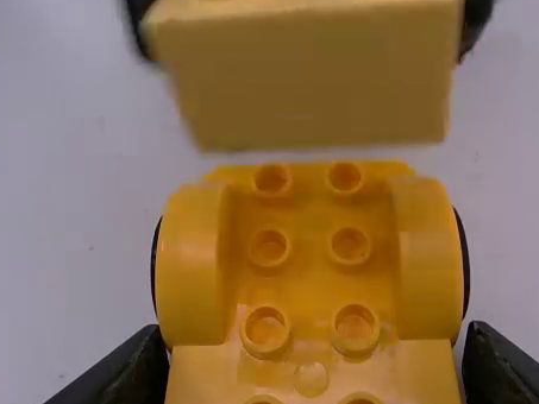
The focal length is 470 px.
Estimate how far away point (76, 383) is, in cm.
6.9
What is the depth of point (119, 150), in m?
0.14
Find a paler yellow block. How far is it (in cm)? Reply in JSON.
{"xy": [304, 26], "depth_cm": 4.7}
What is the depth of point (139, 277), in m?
0.12
